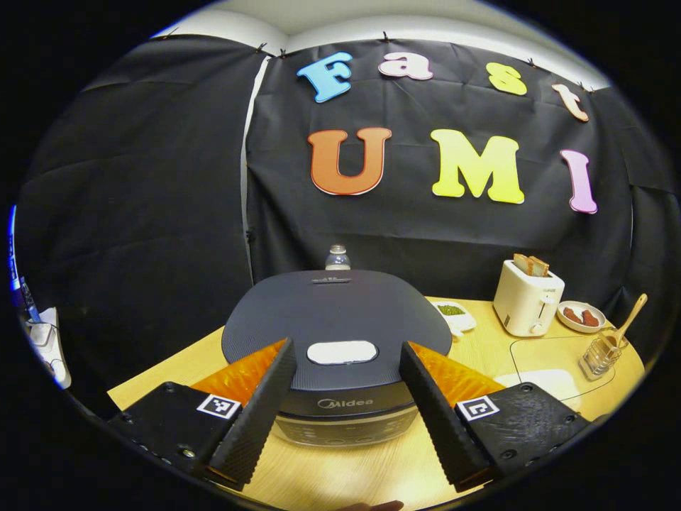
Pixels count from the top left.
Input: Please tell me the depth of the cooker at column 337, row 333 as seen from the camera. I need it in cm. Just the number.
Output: 17.5
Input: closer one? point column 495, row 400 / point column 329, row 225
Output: point column 495, row 400
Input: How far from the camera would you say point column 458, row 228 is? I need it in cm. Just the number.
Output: 67.4
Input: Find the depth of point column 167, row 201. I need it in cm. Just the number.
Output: 61.5
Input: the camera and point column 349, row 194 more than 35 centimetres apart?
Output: yes
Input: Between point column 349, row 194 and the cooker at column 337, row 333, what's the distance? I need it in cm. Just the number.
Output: 67.1
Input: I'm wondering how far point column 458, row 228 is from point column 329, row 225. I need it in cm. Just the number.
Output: 45.1
